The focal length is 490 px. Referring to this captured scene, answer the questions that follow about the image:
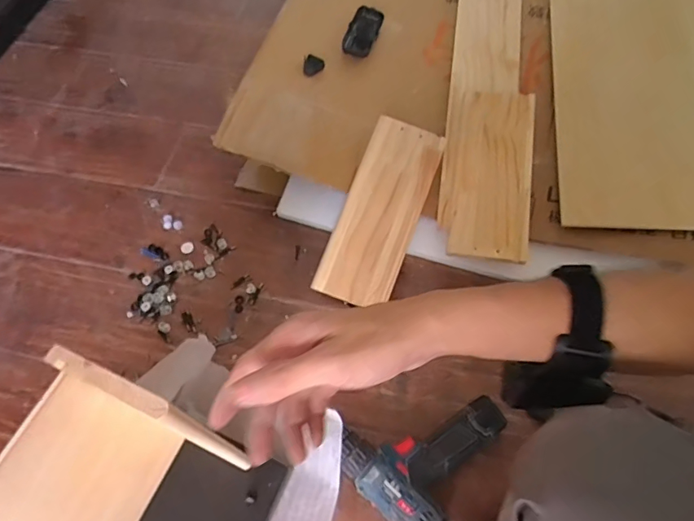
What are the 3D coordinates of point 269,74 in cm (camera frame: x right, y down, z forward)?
(-12.7, -30.4, 80.6)

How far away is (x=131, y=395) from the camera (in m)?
0.374

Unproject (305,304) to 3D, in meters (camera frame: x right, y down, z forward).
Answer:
(-0.062, 0.067, 0.744)

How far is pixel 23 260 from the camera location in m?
0.809

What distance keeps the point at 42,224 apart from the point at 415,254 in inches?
24.80

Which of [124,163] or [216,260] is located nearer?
[216,260]

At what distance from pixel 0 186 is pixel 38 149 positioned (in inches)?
3.77

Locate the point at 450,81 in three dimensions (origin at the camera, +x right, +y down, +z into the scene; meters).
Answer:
(0.173, -0.301, 0.831)

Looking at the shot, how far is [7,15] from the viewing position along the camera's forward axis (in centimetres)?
104.3

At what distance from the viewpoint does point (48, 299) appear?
777 millimetres

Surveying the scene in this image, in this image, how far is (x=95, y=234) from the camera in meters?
0.827

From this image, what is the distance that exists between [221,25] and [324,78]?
37.0 cm

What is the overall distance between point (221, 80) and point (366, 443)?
0.731 m

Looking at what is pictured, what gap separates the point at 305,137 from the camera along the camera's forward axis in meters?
0.773

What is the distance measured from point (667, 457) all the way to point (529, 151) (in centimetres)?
58.2

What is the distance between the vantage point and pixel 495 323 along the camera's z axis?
32.2 cm

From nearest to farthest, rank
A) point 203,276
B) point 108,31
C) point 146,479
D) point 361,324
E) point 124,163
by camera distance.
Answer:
point 361,324
point 146,479
point 203,276
point 124,163
point 108,31

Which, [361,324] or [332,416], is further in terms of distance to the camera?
[332,416]

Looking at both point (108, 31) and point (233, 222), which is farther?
point (108, 31)

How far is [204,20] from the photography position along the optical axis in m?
1.059

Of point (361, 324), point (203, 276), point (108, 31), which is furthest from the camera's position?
point (108, 31)

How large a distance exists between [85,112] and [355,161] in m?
0.572

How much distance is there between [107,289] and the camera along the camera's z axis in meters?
0.781
